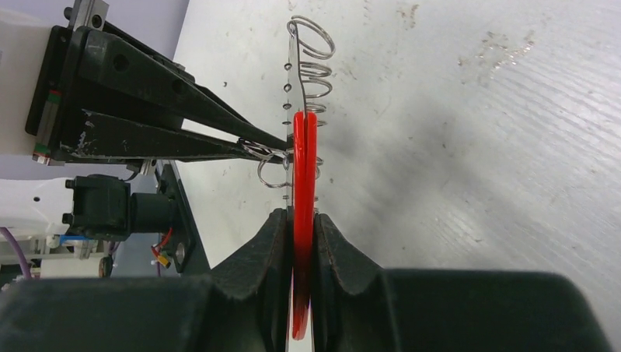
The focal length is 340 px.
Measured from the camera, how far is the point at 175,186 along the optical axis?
0.555 m

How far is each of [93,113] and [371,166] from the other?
16.6 centimetres

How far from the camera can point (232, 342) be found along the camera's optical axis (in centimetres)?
4.8

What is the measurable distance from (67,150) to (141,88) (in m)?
0.043

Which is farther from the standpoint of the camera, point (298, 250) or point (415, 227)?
point (415, 227)

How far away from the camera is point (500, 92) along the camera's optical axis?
17.3 centimetres

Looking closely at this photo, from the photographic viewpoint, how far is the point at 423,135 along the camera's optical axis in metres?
0.207

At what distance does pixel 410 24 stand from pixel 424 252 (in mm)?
147

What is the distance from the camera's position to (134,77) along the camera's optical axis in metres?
0.157

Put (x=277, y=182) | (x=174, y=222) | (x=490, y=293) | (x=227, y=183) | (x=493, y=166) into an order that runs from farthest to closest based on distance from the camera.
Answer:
(x=174, y=222), (x=227, y=183), (x=277, y=182), (x=493, y=166), (x=490, y=293)

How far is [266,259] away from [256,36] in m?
0.356

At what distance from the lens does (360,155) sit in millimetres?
246

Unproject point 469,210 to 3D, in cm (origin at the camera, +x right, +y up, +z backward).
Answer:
(8.5, -1.9, -18.1)

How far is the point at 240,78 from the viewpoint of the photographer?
0.411m

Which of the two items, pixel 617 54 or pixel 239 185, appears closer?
pixel 617 54

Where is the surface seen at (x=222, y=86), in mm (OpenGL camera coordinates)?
(-117, 120, -450)

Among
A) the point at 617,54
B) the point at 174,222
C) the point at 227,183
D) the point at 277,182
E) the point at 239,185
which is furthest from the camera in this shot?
the point at 174,222

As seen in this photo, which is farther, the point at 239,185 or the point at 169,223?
the point at 169,223

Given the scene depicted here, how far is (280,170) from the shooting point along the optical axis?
1.068 feet

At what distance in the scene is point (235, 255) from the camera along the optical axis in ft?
0.306

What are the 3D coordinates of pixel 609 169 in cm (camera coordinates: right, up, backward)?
(12.3, 0.3, -13.7)

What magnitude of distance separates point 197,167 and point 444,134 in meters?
0.389

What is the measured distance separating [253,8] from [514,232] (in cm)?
36.9
